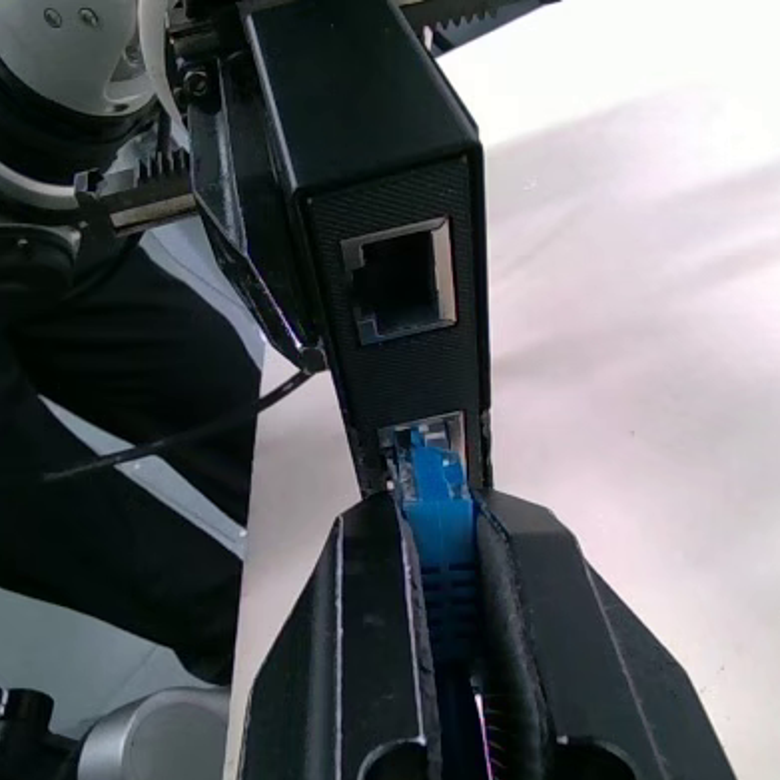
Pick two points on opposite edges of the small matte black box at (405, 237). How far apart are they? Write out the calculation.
Physical size ≈ 2.0 cm
Edges: (303, 260), (482, 220)
Size in the image = √((482 - 303)² + (260 - 220)²) = 183 px
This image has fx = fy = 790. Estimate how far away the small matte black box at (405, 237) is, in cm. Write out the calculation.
Distance from the camera = focal length · physical size / size in the image = 790 · 2.0 / 183 = 8.6 cm
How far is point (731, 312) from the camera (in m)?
0.259
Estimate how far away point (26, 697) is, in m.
0.472
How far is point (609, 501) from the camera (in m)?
0.237
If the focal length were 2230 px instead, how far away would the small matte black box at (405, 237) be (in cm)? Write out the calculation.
Distance from the camera = focal length · physical size / size in the image = 2230 · 2.0 / 183 = 24.4 cm
